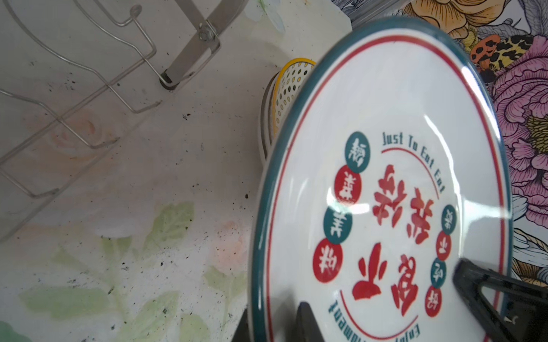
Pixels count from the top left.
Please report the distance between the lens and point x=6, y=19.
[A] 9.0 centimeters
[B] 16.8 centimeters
[B]
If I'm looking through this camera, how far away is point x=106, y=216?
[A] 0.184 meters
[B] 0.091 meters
[A]
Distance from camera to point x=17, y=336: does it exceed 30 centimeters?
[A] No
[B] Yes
[A]
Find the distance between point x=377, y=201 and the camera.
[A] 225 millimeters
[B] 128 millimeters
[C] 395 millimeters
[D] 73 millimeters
[B]
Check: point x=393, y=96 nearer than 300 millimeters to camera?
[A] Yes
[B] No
[A]
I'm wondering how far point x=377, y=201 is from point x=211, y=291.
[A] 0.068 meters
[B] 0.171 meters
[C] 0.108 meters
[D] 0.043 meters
[B]
